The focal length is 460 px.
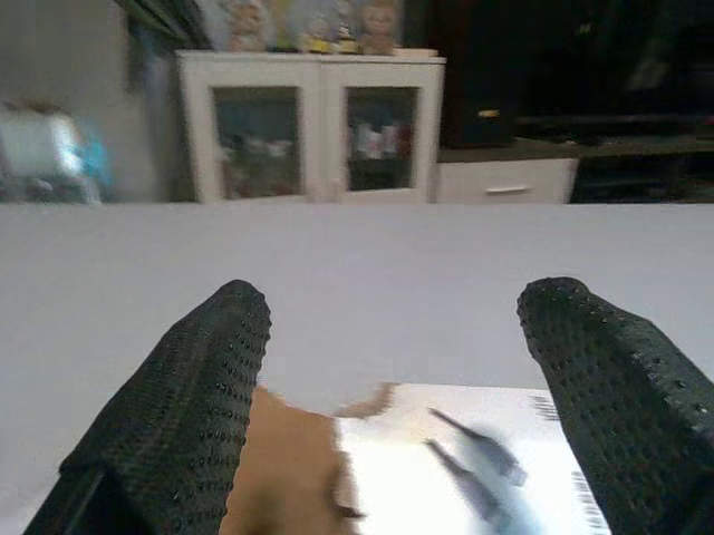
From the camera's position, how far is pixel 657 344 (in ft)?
0.23

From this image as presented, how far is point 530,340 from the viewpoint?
0.10 meters

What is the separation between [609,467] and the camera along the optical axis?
7.2cm

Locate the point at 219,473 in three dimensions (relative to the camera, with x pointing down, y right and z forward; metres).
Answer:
(0.032, -0.022, 0.070)

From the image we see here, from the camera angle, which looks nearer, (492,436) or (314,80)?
(492,436)

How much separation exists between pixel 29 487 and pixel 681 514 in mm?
240

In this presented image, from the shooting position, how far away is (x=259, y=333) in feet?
0.32

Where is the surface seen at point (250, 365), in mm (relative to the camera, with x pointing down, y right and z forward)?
(20, -22, 90)

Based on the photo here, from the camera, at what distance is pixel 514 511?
14.3 centimetres

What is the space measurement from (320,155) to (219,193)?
0.898ft

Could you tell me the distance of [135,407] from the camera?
0.06 meters

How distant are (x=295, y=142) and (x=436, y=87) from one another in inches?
15.36

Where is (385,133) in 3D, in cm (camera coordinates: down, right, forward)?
(-36.6, 6.4, 122.9)

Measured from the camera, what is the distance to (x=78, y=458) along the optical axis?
5.6 cm

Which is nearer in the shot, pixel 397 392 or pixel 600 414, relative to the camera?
pixel 600 414

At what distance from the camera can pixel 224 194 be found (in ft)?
3.79

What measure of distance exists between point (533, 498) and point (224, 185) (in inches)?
44.12

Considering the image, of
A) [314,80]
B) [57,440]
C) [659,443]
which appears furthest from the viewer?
[314,80]

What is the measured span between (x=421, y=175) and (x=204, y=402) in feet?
4.02

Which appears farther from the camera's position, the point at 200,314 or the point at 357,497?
the point at 357,497

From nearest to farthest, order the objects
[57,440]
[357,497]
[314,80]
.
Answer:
1. [357,497]
2. [57,440]
3. [314,80]

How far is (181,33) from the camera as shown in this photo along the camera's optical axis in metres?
1.15
